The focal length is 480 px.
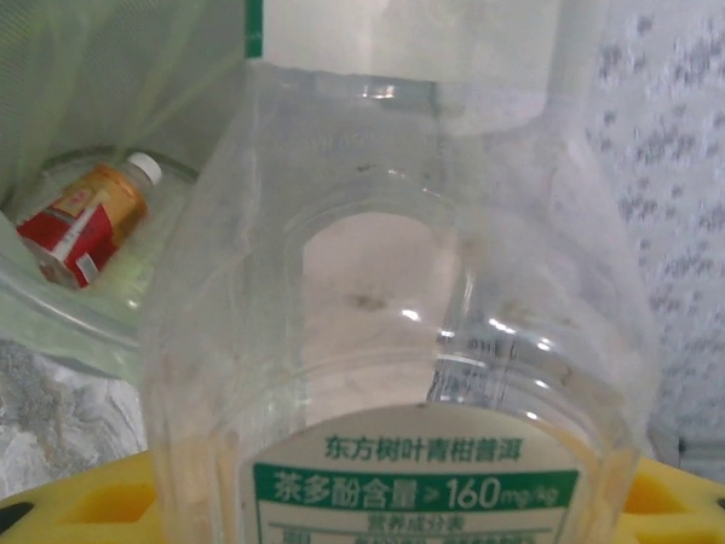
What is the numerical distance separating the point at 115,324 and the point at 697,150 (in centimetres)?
50.4

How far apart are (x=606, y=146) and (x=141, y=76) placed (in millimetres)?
423

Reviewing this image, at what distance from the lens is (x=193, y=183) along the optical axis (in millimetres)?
480

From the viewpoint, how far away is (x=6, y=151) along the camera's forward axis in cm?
32.9

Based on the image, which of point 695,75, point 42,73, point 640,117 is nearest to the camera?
point 42,73

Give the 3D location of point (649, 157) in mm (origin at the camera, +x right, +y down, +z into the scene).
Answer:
(280, -112, 461)

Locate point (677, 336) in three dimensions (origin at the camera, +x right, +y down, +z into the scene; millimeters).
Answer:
(445, 92, 666)

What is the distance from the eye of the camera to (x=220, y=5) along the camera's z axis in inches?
12.32

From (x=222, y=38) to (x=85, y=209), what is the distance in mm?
168

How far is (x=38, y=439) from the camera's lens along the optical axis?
355 mm

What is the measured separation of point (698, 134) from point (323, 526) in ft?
1.697

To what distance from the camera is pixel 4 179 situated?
35.7 cm

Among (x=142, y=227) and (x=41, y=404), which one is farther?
(x=142, y=227)

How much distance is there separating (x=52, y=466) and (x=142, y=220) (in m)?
0.210

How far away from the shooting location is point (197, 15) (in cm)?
31.7

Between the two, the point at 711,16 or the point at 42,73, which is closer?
the point at 42,73

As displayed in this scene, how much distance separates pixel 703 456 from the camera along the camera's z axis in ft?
2.877

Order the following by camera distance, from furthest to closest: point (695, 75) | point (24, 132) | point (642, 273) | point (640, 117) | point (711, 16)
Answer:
point (642, 273) → point (640, 117) → point (695, 75) → point (711, 16) → point (24, 132)

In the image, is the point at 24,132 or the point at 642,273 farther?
the point at 642,273

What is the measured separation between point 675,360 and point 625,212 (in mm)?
334

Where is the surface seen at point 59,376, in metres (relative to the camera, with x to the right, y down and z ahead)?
(-0.243, 0.084, 0.375)

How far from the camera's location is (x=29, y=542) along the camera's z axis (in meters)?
0.055

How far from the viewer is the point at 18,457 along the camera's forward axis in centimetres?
34.6
